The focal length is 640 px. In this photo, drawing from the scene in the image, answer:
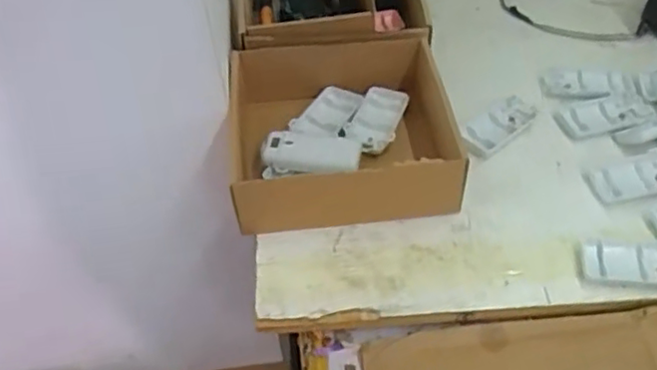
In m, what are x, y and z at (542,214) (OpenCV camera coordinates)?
(0.195, 0.027, 0.571)

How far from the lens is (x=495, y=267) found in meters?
0.536

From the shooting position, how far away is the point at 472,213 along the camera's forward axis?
1.893 feet

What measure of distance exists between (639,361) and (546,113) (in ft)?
0.908

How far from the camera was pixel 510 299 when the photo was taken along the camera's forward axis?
0.518 metres

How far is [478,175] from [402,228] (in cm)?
9.7

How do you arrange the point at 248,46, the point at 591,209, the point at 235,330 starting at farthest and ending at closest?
1. the point at 235,330
2. the point at 248,46
3. the point at 591,209

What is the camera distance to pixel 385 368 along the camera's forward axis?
502 mm

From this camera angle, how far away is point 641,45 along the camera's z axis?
0.735m

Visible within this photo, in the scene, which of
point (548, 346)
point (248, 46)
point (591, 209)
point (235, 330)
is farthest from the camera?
point (235, 330)

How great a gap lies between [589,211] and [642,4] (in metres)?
0.348

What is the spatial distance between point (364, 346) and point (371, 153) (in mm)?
198

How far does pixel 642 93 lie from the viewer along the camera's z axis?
670mm

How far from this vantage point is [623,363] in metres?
0.482

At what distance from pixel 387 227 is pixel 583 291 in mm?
176

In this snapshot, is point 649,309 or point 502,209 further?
point 502,209

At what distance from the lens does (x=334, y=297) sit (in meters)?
0.524

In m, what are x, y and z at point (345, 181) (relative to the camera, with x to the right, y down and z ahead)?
(0.014, -0.003, 0.531)

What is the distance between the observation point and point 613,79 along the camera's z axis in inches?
27.13

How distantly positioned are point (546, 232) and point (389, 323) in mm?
165

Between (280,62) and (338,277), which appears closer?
(338,277)

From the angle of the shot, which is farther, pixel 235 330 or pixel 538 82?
pixel 235 330

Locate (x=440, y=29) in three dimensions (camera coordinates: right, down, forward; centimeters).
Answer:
(13.1, -18.2, 74.8)
